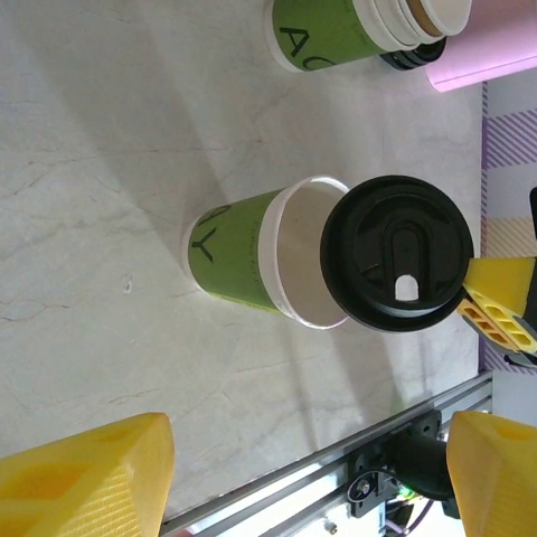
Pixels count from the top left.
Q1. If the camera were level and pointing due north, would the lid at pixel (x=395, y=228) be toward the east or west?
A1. east

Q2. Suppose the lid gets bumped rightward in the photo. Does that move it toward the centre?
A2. no

